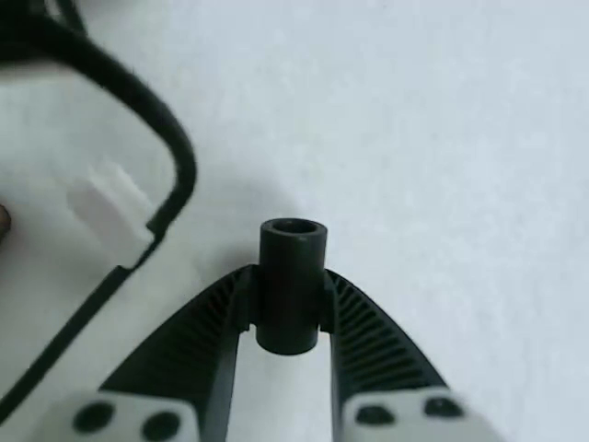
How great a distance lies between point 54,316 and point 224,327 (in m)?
0.08

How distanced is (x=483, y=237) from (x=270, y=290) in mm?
77

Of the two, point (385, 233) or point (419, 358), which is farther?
point (385, 233)

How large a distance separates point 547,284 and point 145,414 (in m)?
0.14

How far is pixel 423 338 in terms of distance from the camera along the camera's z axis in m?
0.15

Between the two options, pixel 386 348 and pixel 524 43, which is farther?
pixel 524 43

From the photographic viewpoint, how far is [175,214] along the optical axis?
145 millimetres

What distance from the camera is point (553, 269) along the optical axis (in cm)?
14.5

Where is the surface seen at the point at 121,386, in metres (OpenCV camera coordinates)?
(-0.035, 0.032, 0.081)

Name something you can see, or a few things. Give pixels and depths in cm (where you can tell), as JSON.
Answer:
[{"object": "black sleeve", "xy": [293, 277], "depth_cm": 12.3}, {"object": "white connector", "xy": [111, 212]}]

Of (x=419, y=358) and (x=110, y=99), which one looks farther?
(x=110, y=99)

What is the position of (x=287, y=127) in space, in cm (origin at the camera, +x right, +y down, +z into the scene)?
(-0.5, -3.3, 14.4)

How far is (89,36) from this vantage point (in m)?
0.14

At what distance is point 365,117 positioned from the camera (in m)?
0.14

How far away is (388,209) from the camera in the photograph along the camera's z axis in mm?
145

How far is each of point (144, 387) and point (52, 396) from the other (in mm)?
93

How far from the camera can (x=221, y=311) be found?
0.357 ft

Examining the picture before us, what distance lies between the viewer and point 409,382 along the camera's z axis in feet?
0.28
